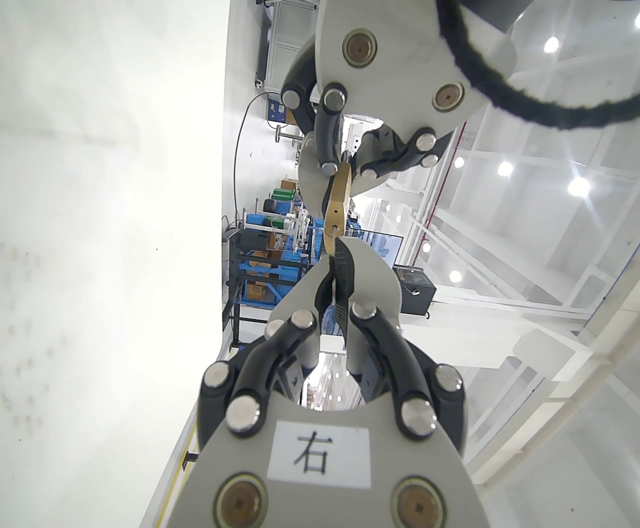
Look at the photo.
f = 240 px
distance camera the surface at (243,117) ~95.7 in
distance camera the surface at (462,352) ~93.2 in
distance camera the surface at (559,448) ~99.6 in
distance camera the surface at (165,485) ~75.0 in
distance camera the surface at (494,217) ~139.4 in
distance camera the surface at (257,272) ~114.7 in
